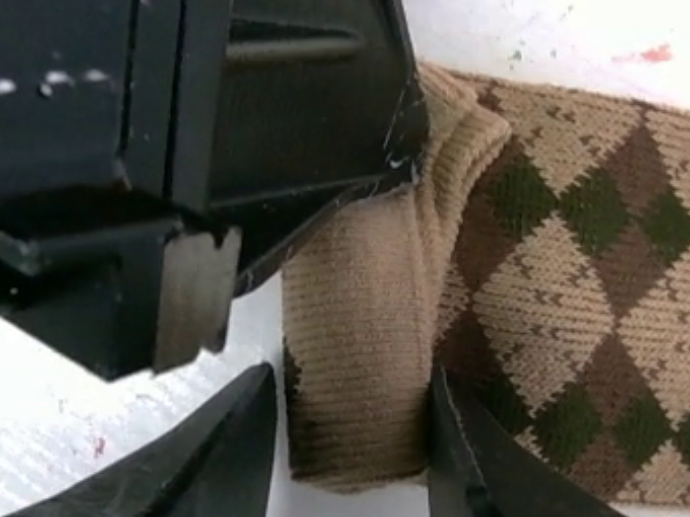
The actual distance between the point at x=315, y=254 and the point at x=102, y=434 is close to 2.3 in.
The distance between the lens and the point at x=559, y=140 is 5.8 in.
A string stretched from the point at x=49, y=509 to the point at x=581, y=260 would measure 4.1 in.
